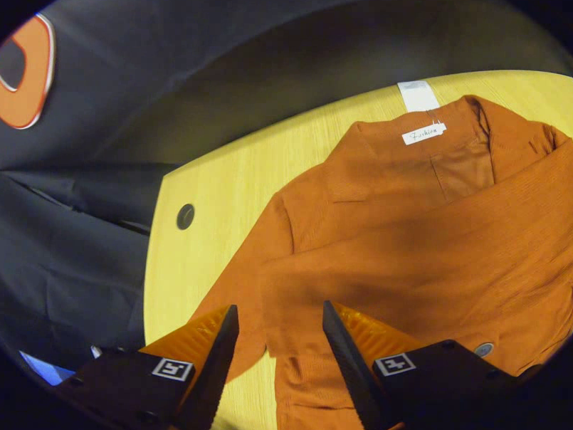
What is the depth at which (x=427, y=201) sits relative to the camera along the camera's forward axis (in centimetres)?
20.5

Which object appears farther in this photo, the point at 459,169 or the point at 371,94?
the point at 371,94

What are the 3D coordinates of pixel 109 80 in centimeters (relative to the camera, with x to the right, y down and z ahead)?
(-21.0, -17.9, 16.2)

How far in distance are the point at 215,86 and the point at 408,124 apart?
253 mm

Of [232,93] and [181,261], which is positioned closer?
[232,93]

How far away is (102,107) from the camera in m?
0.205

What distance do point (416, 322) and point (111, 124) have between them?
0.483 meters

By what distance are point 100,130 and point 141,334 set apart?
3.270 ft

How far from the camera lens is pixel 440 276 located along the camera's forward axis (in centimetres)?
17.0

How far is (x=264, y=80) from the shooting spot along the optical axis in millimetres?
239

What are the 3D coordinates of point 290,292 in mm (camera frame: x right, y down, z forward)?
(5, 100, 246)

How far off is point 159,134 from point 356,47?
0.329 m

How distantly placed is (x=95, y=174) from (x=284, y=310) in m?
0.570

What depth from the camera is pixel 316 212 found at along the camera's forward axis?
0.898 feet

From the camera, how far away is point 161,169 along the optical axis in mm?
502

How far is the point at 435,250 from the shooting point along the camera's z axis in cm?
18.3

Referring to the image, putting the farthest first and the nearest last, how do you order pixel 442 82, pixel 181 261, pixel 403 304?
pixel 181 261 → pixel 442 82 → pixel 403 304

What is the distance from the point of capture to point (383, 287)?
197 mm

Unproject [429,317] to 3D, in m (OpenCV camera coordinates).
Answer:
(0.131, 0.107, 0.161)

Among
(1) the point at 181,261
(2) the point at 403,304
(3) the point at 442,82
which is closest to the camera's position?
(2) the point at 403,304

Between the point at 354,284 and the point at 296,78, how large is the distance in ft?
0.921

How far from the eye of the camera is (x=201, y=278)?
13.53 inches
